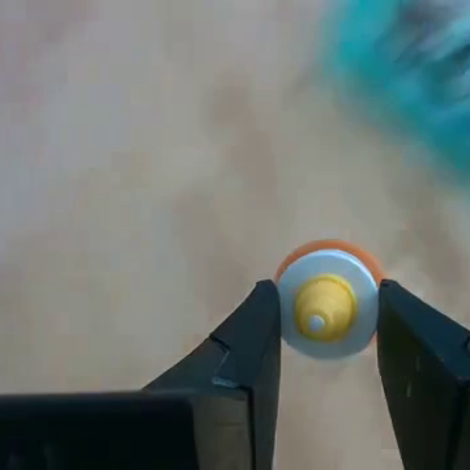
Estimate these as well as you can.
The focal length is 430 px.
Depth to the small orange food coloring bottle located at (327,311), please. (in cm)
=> 9.4 cm.
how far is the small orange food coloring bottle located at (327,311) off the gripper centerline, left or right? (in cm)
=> 0.4 cm to the left.
